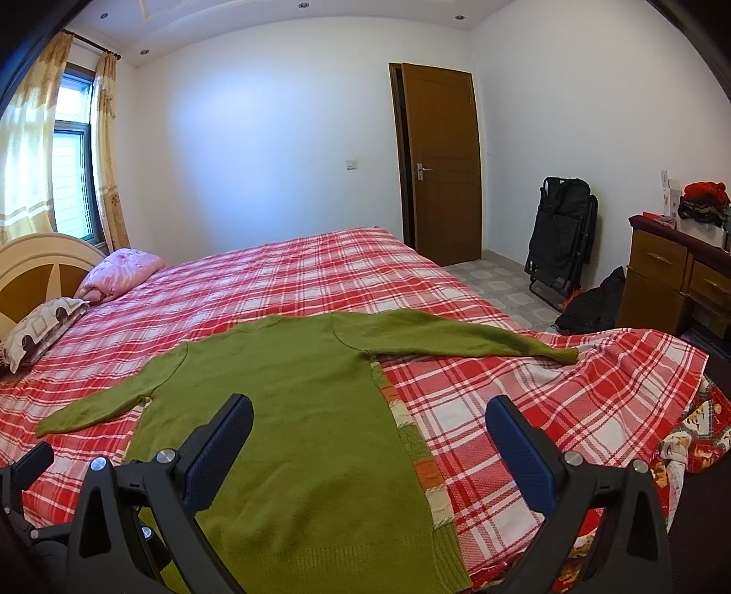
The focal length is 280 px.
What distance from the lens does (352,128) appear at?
207.0cm

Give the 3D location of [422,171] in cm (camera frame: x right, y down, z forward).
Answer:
(49.4, -131.2, 230.9)

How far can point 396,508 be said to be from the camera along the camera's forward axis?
0.230 m

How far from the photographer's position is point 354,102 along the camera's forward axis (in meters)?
1.962

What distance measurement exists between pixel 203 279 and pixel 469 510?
114.8 cm

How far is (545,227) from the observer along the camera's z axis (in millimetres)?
1698

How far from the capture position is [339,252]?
1.064 metres

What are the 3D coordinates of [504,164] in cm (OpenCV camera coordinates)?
(126.7, -140.5, 214.0)

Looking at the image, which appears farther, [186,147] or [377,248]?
[186,147]

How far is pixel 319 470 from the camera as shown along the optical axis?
0.895 feet

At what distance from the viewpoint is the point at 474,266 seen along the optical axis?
2.605 metres

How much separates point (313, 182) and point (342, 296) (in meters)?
1.919

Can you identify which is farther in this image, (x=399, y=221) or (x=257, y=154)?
(x=399, y=221)

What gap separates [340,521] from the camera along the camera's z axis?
22.0 centimetres

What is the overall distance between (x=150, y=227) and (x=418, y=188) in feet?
8.276

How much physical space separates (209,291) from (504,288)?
6.785 ft

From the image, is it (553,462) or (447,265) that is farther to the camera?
(447,265)

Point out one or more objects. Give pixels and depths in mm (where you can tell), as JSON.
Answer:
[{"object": "black bag", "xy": [590, 302], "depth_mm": 1257}, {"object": "wooden dresser", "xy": [676, 274]}, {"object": "folded black chair", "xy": [562, 229], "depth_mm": 1520}, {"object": "brown door", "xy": [443, 160], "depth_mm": 2308}]
